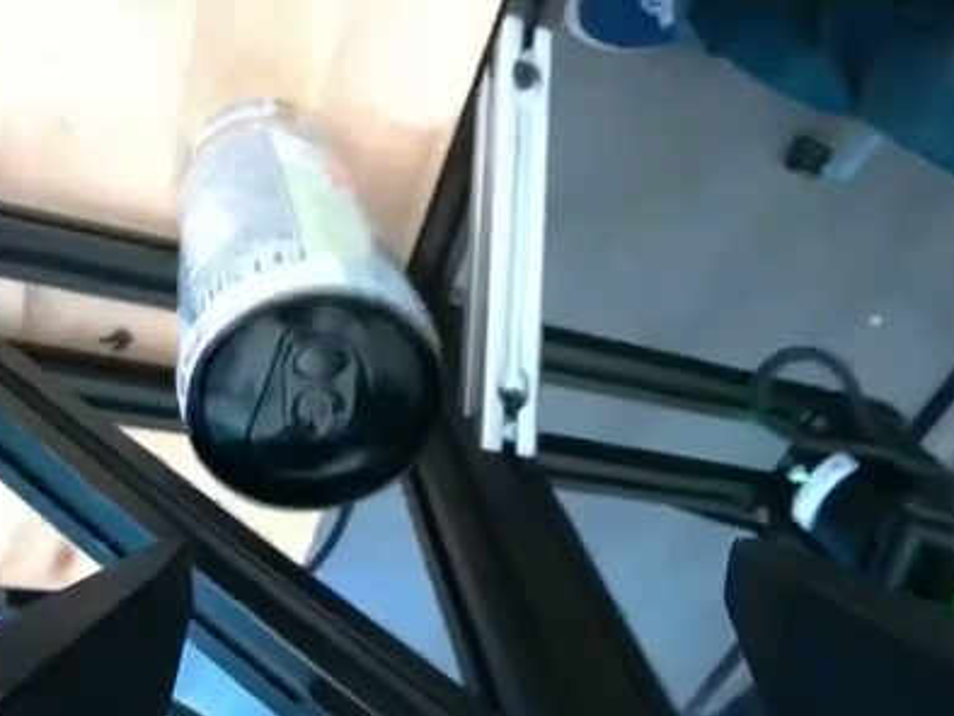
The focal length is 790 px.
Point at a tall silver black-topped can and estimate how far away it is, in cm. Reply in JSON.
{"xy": [306, 371], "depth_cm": 16.3}
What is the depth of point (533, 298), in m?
0.260
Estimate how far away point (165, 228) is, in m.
0.294
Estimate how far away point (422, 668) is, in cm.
16.8
